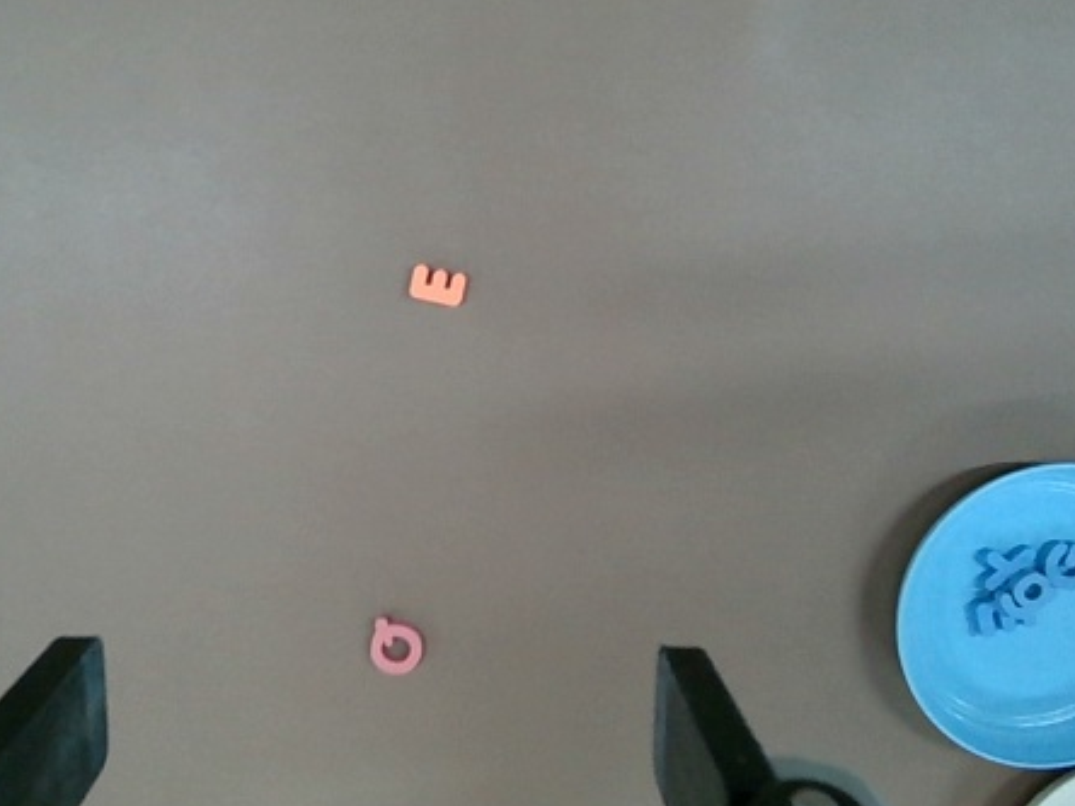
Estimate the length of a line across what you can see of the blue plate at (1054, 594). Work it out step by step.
Actual span ≈ 19.5 cm
Edges: (1051, 465), (1051, 766)
Span in pixels = 766 - 465 = 301 px
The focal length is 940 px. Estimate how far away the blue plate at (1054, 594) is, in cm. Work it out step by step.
Depth = focal length * actual span / span in pixels = 940 * 19.5 / 301 = 60.9 cm
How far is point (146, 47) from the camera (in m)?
0.558
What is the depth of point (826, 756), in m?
0.613
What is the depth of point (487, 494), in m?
0.590
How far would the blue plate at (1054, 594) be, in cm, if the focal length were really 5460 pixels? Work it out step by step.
Depth = focal length * actual span / span in pixels = 5460 * 19.5 / 301 = 353.7 cm
